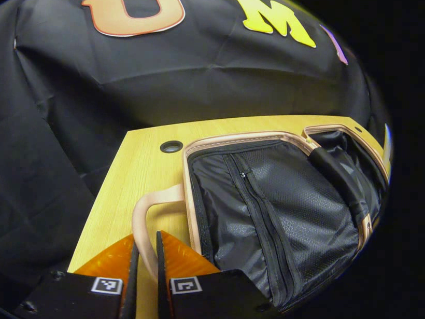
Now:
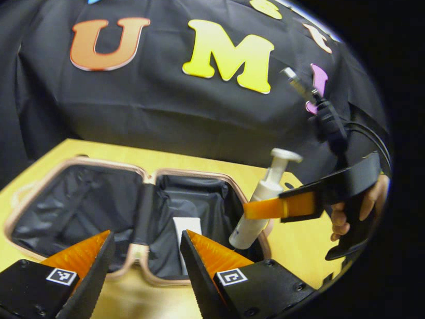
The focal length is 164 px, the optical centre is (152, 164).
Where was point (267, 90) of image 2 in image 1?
[314, 45]
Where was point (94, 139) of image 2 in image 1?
[166, 122]
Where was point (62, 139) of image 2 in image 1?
[122, 134]
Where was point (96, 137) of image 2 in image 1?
[172, 117]
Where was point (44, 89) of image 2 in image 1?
[73, 75]
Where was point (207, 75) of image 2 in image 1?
[268, 31]
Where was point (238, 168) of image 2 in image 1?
[320, 122]
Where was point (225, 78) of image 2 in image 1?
[283, 33]
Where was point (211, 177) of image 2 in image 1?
[334, 129]
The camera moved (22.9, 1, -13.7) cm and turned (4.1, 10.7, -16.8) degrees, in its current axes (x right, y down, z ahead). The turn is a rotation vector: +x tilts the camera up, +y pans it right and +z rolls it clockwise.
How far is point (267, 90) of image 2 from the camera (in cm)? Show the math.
Match in image 1: (314, 45)
Lens distortion: too large to triangulate
Estimated depth ≈ 44.2 cm
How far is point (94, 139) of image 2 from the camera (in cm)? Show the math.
Match in image 1: (166, 122)
Lens distortion: too large to triangulate
Estimated depth ≈ 61.2 cm
